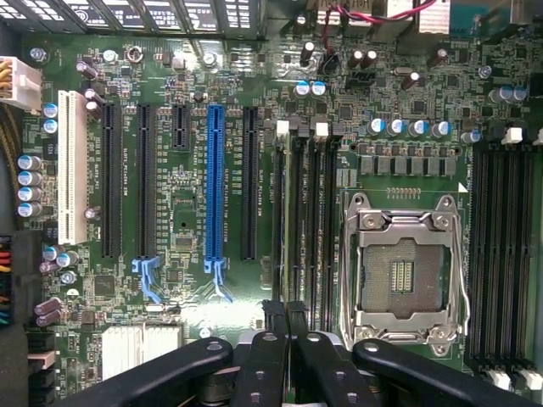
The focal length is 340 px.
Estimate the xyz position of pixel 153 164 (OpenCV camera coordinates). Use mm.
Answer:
(-70, -25, 199)

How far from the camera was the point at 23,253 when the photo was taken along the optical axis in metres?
0.182

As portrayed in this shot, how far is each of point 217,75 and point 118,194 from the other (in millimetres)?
93

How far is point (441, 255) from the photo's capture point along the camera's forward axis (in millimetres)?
207

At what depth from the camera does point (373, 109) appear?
0.205m

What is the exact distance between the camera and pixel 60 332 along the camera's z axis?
0.201 m

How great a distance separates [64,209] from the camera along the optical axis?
7.32 inches

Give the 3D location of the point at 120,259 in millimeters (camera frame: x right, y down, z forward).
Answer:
(-91, 32, 201)

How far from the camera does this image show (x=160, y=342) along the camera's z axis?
7.73 inches

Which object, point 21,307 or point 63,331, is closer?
point 21,307

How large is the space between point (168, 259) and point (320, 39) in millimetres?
162

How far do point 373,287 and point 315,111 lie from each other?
4.50 inches

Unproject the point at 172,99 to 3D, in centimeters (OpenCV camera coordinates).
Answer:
(-5.9, -6.5, 20.0)

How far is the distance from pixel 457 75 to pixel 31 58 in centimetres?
25.8

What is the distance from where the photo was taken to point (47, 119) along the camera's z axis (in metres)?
0.191

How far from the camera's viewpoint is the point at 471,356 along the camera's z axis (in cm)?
20.9

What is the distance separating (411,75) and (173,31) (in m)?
0.141

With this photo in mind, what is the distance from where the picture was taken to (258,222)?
20.4 centimetres

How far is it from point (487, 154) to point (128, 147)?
8.67 inches
